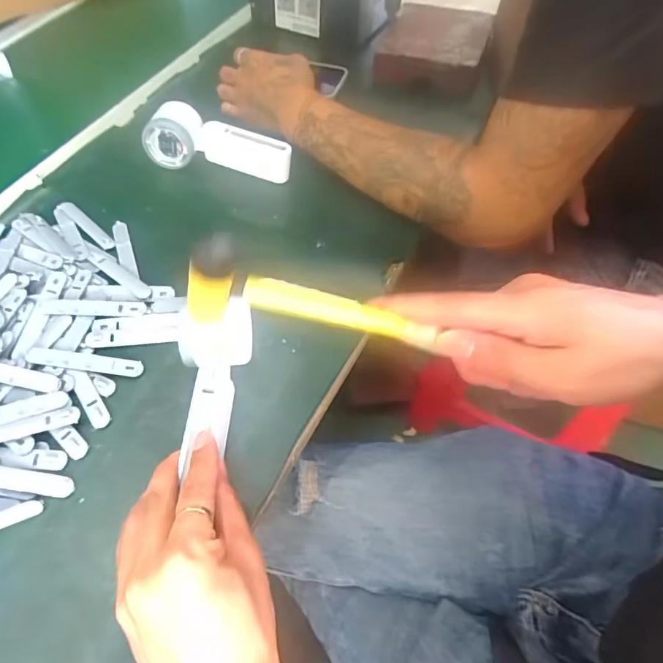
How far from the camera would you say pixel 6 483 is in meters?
0.321

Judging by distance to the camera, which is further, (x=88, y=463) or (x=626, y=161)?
(x=626, y=161)

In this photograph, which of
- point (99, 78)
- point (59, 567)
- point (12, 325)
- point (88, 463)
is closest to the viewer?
point (59, 567)

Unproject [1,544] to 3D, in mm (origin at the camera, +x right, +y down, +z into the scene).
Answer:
(-231, 148, 310)

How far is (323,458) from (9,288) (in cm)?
33.7

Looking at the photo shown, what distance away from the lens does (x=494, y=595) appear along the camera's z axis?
42.5 cm

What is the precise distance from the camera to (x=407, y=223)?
1.576 ft

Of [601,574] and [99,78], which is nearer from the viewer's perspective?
[601,574]

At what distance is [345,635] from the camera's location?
1.457 ft

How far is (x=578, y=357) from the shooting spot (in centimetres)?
26.0

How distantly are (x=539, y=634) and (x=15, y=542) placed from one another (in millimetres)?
392

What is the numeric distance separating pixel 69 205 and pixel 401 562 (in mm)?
486

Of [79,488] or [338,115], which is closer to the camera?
[79,488]

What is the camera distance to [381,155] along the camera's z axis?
46.9 centimetres

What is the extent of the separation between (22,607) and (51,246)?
0.317 m

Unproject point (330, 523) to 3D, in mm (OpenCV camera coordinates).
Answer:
(-4, 169, 431)

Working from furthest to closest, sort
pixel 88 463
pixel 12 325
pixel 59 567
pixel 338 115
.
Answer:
pixel 338 115
pixel 12 325
pixel 88 463
pixel 59 567

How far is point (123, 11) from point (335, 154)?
624mm

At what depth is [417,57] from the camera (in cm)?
61.4

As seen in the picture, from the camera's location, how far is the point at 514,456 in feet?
1.531

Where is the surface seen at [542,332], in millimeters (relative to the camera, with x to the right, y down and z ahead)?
(109, 0, 269)

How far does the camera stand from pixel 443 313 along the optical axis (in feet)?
0.928

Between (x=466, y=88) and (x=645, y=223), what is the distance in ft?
0.864
